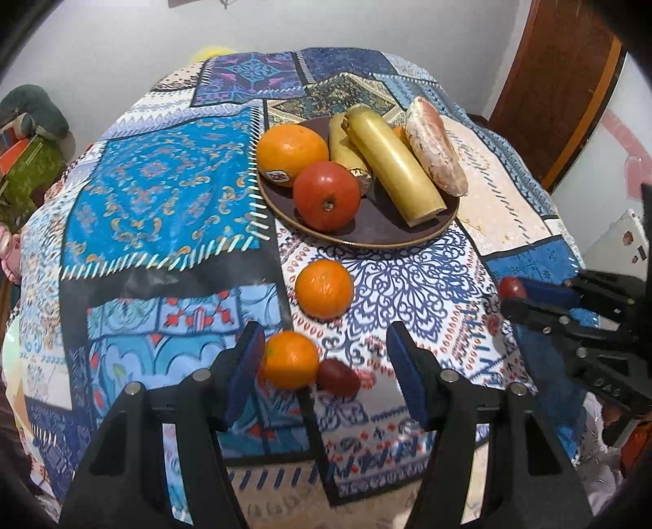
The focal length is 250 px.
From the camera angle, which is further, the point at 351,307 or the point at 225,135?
the point at 225,135

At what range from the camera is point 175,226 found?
0.188 meters

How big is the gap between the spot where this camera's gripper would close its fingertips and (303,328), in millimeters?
32

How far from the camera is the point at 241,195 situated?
201 mm

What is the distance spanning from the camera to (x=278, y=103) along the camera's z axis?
0.332 meters

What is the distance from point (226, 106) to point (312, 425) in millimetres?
416

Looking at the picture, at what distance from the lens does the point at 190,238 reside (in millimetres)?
185

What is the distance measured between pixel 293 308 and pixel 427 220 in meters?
0.124

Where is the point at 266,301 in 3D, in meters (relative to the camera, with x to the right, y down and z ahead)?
(-0.040, 0.026, 0.161)

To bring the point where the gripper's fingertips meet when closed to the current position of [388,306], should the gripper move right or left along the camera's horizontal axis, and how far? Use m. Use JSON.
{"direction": "right", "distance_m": 0.042}

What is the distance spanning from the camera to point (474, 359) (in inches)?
5.71

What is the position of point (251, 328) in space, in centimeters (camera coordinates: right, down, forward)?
(-3.4, 3.0, 10.7)

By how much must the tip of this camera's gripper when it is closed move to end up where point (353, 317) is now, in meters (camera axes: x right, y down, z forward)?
(0.017, 0.002, 0.032)

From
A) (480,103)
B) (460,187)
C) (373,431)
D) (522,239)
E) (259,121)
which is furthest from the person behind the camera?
(480,103)

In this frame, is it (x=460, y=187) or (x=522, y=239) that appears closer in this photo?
(x=460, y=187)

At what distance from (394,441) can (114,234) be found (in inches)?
10.51

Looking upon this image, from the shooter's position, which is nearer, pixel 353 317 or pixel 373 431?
pixel 373 431

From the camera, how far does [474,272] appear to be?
0.183m

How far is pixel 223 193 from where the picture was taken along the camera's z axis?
0.194 metres

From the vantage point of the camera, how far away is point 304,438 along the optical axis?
117 mm

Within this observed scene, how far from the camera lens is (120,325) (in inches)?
5.24

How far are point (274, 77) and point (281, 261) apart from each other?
42.0 cm

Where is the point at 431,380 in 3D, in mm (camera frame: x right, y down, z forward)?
(36, 41, 75)

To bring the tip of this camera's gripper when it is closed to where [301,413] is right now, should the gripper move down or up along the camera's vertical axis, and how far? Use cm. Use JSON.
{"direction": "down", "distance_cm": 5.2}

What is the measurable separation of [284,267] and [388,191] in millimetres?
98

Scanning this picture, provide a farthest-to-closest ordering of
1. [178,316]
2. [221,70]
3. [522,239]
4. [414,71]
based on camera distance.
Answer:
[414,71] > [221,70] > [522,239] > [178,316]

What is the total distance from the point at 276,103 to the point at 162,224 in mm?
268
